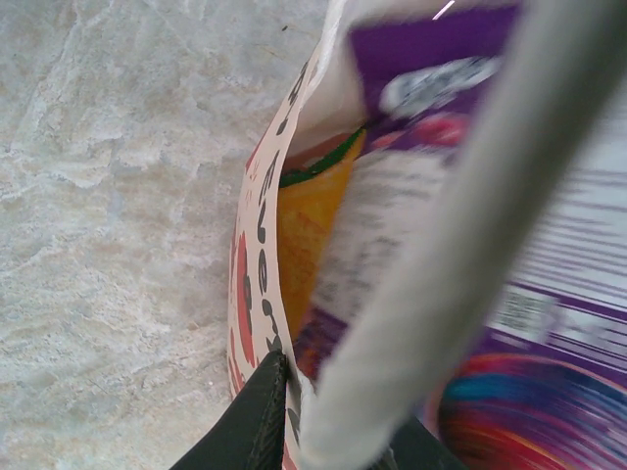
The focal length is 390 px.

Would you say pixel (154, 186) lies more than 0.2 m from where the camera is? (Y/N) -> Y
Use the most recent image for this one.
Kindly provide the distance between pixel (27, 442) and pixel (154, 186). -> 0.210 m
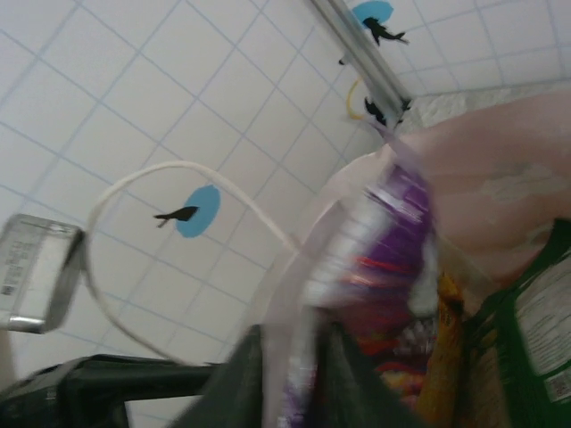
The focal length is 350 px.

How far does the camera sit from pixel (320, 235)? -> 0.092 m
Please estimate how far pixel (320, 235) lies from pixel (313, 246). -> 0.003 m
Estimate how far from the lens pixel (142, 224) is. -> 0.469 m
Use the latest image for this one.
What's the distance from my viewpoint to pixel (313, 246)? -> 0.091 m
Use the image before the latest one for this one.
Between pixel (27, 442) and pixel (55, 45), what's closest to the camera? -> Pixel (27, 442)
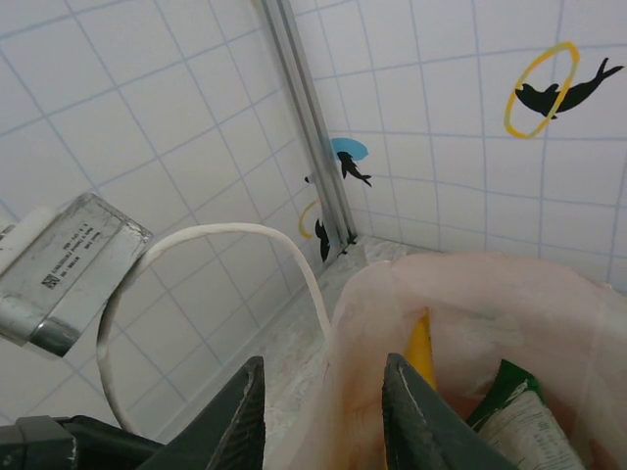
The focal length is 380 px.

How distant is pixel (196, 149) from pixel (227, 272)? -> 0.185 m
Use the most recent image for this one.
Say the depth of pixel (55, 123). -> 0.384 m
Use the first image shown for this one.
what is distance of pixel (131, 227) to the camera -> 0.321 m
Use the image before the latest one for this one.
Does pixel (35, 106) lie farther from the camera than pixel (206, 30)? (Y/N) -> N
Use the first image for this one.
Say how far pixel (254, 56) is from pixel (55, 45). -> 0.178 m
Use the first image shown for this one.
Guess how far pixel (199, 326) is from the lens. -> 0.323 m
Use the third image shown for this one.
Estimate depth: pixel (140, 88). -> 0.437 m
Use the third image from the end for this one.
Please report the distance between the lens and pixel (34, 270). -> 0.290 m
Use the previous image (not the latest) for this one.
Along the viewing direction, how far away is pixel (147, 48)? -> 0.433 m
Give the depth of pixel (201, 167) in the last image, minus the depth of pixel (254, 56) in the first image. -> 0.116 m
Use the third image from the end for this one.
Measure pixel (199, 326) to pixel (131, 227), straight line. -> 0.101 m
